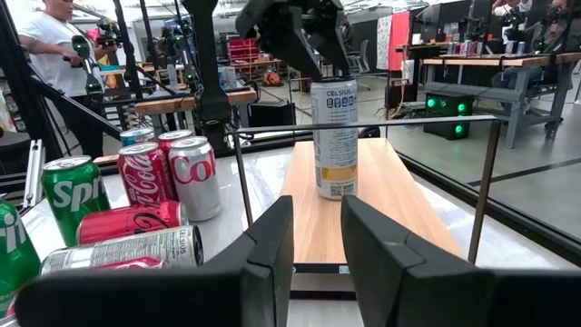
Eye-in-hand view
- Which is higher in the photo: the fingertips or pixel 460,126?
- Pixel 460,126 is higher in the photo.
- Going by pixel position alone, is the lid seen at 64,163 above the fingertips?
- Yes.
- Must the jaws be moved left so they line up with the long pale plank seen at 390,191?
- no
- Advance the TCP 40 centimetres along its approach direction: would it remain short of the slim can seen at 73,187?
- no
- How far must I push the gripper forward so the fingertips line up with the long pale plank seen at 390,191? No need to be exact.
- About 26 centimetres along the axis.
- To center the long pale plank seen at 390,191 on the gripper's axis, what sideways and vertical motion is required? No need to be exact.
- Aligning the claw with the long pale plank seen at 390,191 in the gripper frame takes 12 centimetres right and 11 centimetres down.
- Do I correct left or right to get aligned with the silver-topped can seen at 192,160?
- Pretty sure it's left.
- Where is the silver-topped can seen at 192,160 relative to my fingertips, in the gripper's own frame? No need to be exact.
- Shift 15 centimetres left, 9 centimetres down and 31 centimetres forward.
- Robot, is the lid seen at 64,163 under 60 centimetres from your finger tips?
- yes
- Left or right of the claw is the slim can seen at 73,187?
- Going by the photo, left.
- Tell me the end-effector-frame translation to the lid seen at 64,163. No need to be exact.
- In the gripper frame, the offset from the fingertips to the lid seen at 64,163 is 31 centimetres left, 8 centimetres down and 27 centimetres forward.
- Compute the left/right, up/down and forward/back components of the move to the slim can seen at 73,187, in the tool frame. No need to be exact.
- The TCP reaches the slim can seen at 73,187 after a tool-frame translation of 29 centimetres left, 11 centimetres down and 25 centimetres forward.
